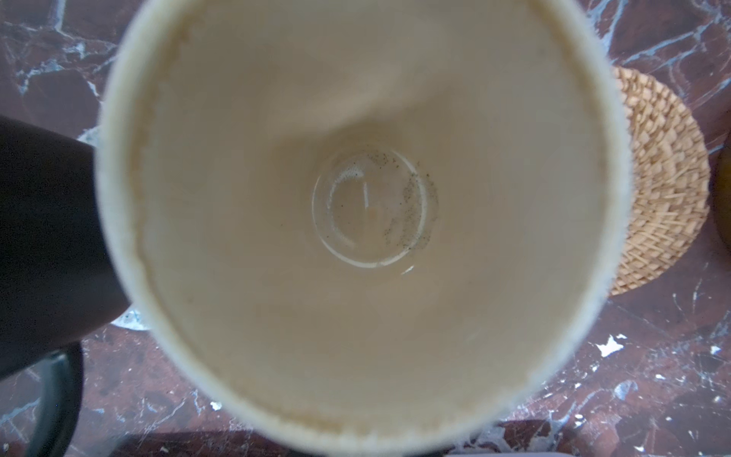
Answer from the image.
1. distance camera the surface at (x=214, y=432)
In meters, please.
Around 0.149 meters.
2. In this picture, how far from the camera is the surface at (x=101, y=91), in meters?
Approximately 0.141 meters.
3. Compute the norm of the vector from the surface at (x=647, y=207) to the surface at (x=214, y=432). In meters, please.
About 0.256 meters apart.
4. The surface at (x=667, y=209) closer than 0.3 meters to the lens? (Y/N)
Y
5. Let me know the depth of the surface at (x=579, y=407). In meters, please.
Its depth is about 0.137 meters.
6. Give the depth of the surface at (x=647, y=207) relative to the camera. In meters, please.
That's 0.125 meters.
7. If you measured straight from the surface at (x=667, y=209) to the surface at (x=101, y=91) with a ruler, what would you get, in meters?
Roughly 0.300 meters in a straight line.
